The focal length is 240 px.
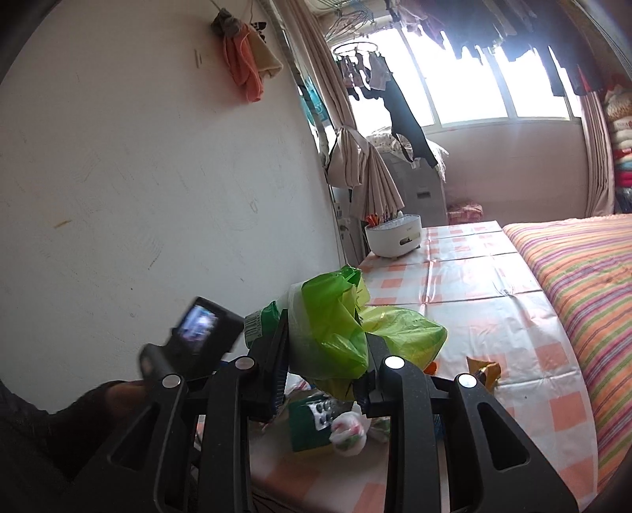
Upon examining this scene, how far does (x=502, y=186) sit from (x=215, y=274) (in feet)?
7.261

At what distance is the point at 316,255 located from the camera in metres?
0.989

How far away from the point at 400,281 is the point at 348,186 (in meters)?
0.672

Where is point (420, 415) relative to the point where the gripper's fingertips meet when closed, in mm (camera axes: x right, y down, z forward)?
(27, 6, -78)

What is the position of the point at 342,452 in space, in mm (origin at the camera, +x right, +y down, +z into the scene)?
(25, 198, 190)

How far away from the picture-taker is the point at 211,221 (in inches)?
21.54

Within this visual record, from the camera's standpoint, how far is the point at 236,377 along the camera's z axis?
69 millimetres

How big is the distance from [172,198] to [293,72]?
96.7cm

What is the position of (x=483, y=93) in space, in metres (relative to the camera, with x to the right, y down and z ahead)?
(1.446, -1.443, 1.373)

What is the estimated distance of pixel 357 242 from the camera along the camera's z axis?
1449 millimetres

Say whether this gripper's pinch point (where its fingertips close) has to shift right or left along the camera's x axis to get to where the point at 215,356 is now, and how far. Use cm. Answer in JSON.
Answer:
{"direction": "left", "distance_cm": 9.8}

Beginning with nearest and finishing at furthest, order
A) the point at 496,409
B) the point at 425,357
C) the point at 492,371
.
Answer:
the point at 496,409, the point at 425,357, the point at 492,371

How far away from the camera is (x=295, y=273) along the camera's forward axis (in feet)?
2.759

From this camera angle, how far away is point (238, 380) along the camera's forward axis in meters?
0.068

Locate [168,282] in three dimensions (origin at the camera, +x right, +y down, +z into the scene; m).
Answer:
(-0.306, 0.049, 0.431)

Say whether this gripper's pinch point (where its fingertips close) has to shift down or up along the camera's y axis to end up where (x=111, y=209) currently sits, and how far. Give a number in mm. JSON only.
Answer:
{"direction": "up", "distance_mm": 127}

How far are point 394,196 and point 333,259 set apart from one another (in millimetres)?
489

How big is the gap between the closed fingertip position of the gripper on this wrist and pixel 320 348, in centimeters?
3.9

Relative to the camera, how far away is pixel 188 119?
0.479 m

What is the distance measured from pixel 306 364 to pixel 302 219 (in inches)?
33.50

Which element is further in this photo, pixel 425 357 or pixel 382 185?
pixel 382 185

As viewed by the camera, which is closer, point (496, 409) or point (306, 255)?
point (496, 409)

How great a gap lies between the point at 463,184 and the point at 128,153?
219.7cm

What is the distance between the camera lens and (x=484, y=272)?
1.740ft

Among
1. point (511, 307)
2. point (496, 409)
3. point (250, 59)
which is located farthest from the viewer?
point (250, 59)

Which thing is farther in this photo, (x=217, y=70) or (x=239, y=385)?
(x=217, y=70)

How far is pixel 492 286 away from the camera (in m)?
0.464
